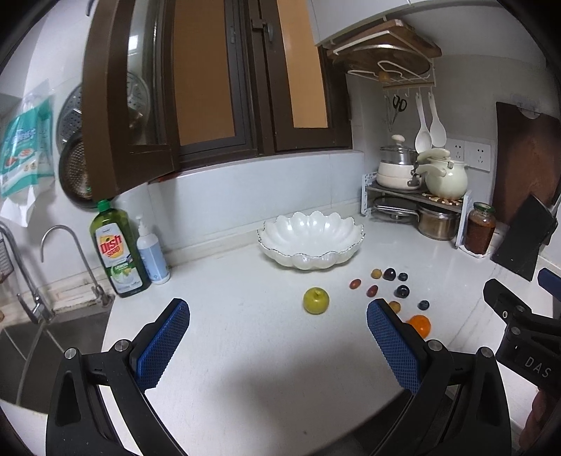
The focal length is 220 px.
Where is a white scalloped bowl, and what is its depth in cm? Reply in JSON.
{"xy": [316, 241], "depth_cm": 63.4}
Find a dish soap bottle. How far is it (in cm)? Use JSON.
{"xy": [109, 228], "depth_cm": 38.7}
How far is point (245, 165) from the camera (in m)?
0.60
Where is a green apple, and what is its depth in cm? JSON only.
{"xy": [316, 298], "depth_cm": 36.3}
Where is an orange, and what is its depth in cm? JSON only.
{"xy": [419, 322], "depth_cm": 27.3}
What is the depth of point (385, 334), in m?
0.08
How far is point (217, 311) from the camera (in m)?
0.40
